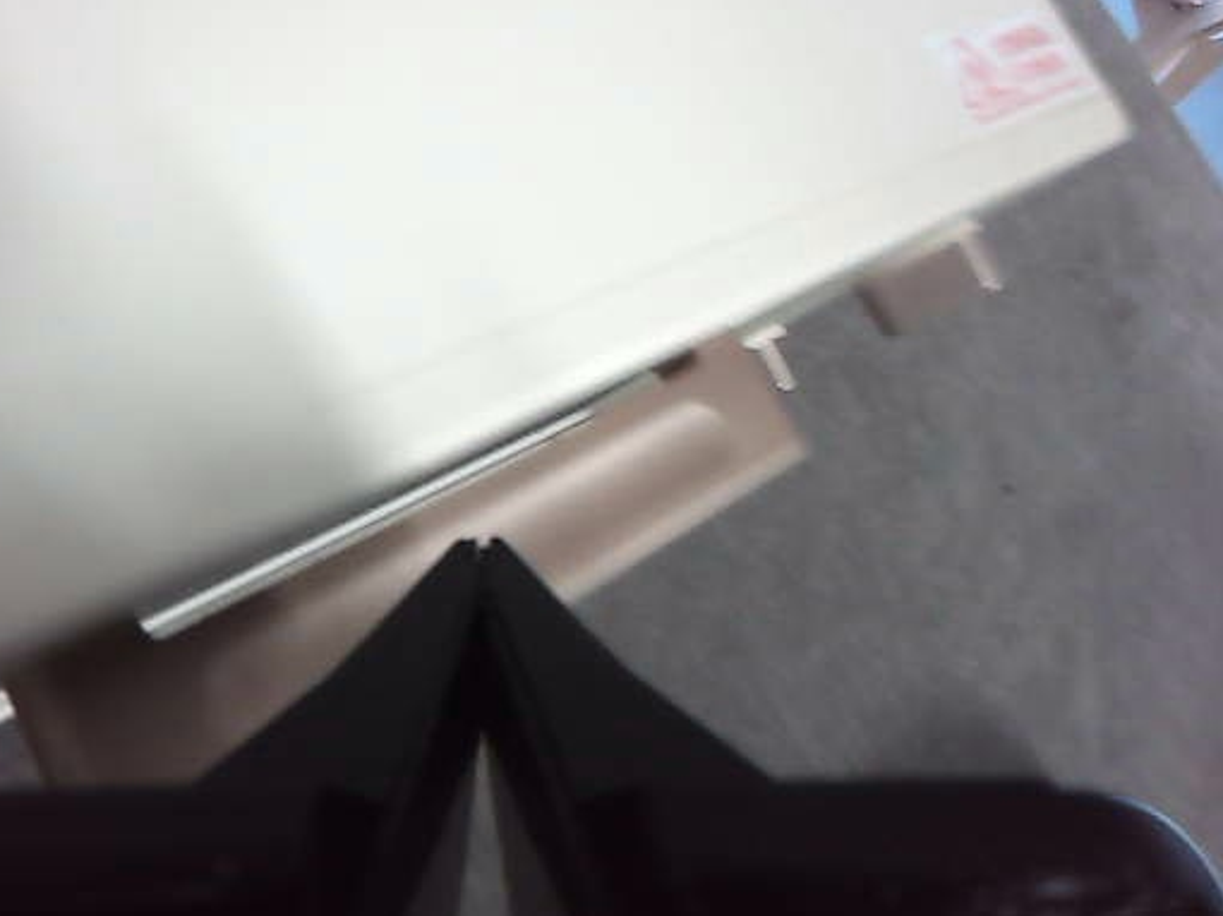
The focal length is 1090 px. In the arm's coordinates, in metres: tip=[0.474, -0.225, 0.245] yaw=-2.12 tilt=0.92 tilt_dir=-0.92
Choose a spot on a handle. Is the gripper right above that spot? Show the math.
Handle: pixel (360, 595)
Going straight down, the gripper lands at: (421, 653)
Error right in the image ≈ -0.004 m
Error up in the image ≈ 0.010 m
Image right, in the arm's axes = (cos(yaw), sin(yaw)) = (cos(-2.12), sin(-2.12)) = (-0.522, -0.853)
Image up, in the arm's axes = (-sin(yaw), cos(yaw)) = (0.853, -0.522)
Move = error right · image right + error up · image up = -0.004 · (-0.522, -0.853) + 0.010 · (0.853, -0.522) = (0.011, -0.002) m
Goal = tip + move = (0.474, -0.225) + (0.011, -0.002) = (0.485, -0.227) m
Length of the move = √(0.011² + (-0.002)²) = 0.011 m
Lined up (within 0.02 m)? 0.011 < 0.02, so yes
